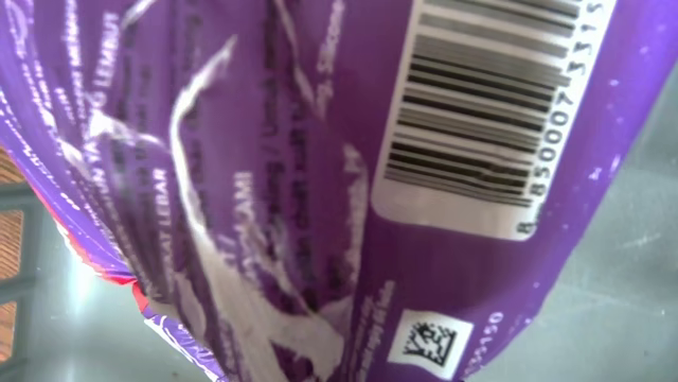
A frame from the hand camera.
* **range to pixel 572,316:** 106 mm
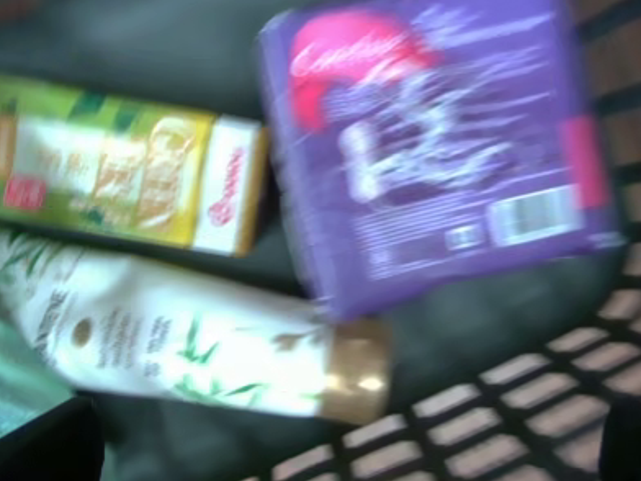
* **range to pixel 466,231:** 209 mm
